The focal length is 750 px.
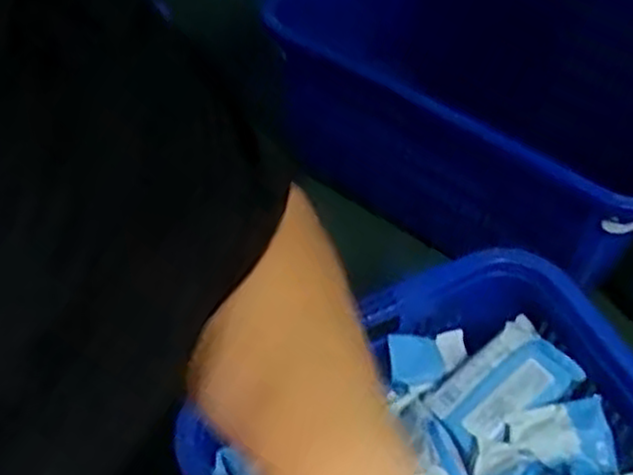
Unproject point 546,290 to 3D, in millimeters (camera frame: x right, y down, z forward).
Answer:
(280, 65, 915)

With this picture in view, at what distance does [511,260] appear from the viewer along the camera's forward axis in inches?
36.64

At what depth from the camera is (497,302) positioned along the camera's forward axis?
0.95 metres

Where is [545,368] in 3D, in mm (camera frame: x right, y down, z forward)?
(269, 154, 884)

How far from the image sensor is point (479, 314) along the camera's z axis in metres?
0.97

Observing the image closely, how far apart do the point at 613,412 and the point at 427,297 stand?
26.6 cm

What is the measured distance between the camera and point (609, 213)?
1.01 meters

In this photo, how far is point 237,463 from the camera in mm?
837

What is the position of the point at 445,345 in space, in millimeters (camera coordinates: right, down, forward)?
(163, 136, 954)

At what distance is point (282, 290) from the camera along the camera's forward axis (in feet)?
1.06

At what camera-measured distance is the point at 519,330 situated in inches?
35.98

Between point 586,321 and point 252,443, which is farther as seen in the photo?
point 586,321

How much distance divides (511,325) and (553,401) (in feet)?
0.36

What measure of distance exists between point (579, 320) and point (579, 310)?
12 mm

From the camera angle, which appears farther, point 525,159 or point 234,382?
point 525,159

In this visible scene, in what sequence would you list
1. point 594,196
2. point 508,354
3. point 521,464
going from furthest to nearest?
point 594,196 > point 508,354 > point 521,464

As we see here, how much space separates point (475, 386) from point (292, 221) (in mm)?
600

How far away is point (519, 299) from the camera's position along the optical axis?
935mm

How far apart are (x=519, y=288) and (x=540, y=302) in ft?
0.10

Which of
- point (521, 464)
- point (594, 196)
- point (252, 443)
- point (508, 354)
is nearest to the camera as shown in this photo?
point (252, 443)

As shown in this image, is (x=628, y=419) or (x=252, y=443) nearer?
(x=252, y=443)

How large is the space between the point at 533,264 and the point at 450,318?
13.4 centimetres

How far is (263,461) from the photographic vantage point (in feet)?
0.93
